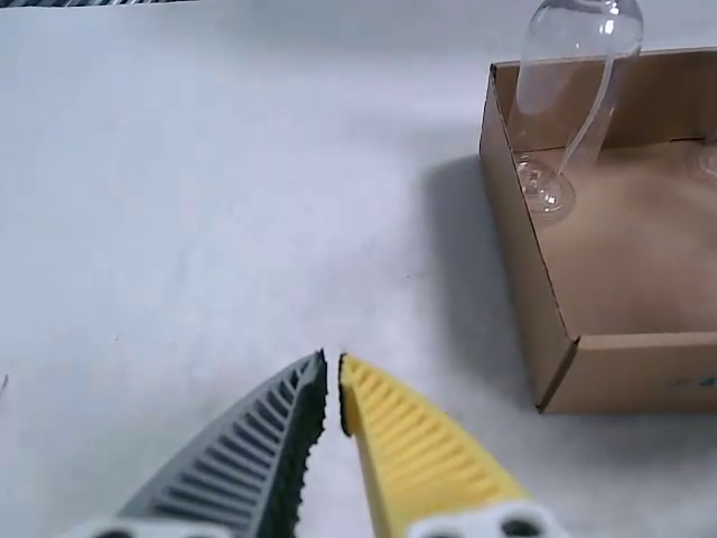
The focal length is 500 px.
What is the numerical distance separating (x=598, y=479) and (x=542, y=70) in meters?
0.156

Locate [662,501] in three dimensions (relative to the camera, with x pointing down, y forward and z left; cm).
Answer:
(7.9, 17.4, -10.4)

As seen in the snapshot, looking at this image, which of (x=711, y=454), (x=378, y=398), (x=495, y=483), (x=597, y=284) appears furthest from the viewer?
(x=597, y=284)

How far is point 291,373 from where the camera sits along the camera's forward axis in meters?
0.119

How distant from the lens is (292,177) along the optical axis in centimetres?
28.9

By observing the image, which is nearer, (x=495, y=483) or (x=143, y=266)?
(x=495, y=483)

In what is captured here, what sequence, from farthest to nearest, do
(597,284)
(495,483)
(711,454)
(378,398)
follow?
(597,284)
(711,454)
(378,398)
(495,483)

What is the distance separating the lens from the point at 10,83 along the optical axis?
1.230 feet

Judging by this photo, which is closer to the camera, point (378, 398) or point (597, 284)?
point (378, 398)

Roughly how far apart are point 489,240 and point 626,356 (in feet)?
0.344

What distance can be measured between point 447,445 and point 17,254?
26.3 cm

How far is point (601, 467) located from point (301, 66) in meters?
0.306

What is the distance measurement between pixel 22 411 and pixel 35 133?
0.205 metres

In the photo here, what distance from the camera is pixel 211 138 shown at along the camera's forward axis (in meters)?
0.316

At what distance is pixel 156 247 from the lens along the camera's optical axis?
0.864 feet

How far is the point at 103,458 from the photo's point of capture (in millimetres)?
197

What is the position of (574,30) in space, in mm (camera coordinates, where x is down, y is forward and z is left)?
(-89, 189, -79)

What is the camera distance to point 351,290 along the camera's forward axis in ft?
0.780

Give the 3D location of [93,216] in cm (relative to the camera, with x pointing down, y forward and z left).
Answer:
(-3.0, 28.1, 14.7)

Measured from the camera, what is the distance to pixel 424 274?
241 millimetres

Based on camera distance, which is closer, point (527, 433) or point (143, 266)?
point (527, 433)

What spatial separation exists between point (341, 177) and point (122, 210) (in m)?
0.123

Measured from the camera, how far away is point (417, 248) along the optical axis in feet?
0.823
